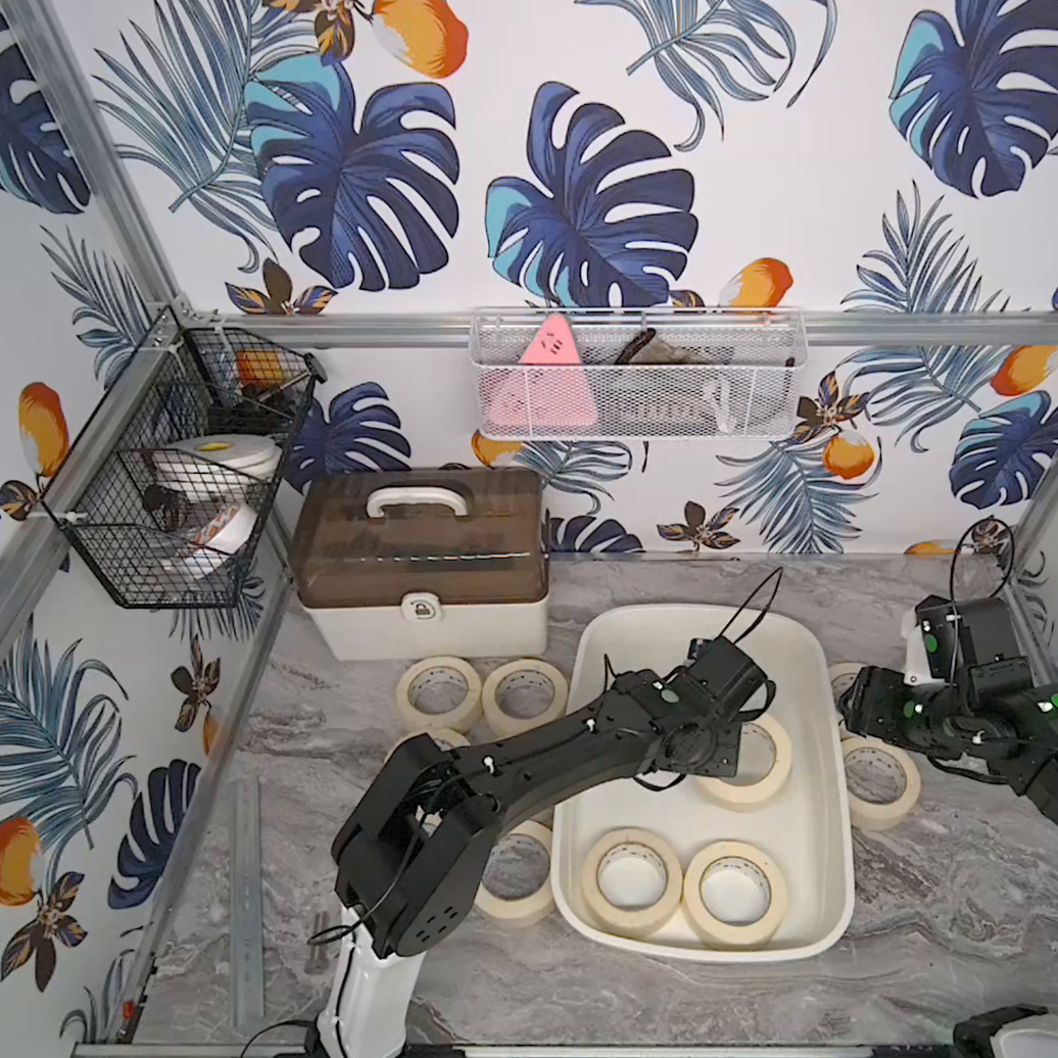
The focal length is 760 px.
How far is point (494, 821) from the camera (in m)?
0.492
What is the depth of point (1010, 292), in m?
0.935
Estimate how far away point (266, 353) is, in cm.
96.1
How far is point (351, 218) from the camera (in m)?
0.860
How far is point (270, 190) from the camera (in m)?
0.839
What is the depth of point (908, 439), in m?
1.100
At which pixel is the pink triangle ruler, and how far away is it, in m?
(548, 390), 0.888 m
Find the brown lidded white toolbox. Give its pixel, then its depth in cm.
(393, 564), 93.5 cm
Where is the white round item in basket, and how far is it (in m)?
(215, 472), 0.810 m
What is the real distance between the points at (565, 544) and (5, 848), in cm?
81.4
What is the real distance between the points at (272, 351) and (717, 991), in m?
0.926
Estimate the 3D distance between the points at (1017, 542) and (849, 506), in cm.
28.4
